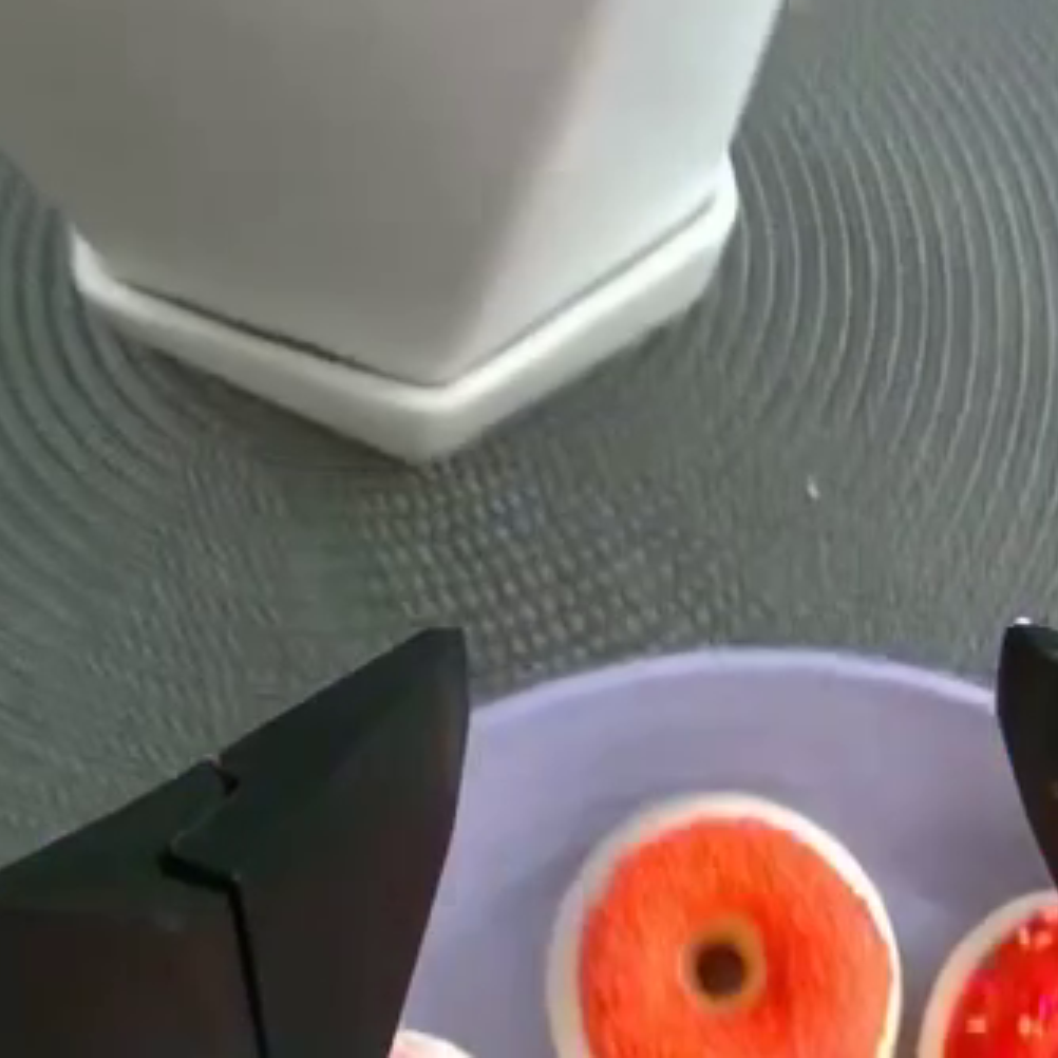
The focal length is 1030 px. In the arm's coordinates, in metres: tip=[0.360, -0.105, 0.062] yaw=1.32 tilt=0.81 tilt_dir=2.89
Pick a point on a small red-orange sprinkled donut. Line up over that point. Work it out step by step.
Small red-orange sprinkled donut: at (720, 948)
Going straight down, the gripper lands at: (708, 774)
Offset right in the picture ≈ 0.000 m
Offset up in the picture ≈ -0.026 m
Picture right, in the arm's axes = (cos(yaw), sin(yaw)) = (cos(1.32), sin(1.32)) = (0.248, 0.969)
Picture up, in the arm's axes = (-sin(yaw), cos(yaw)) = (-0.969, 0.248)
Move = offset right × picture right + offset up × picture up = 0.000 × (0.248, 0.969) + (-0.026) × (-0.969, 0.248) = (0.025, -0.006) m
Goal = tip + move = (0.360, -0.105) + (0.025, -0.006) = (0.385, -0.111) m
Distance to move = √(0.025² + (-0.006)²) = 0.026 m
Lined up already (within 0.02 m)? 0.026 ≥ 0.02, so no
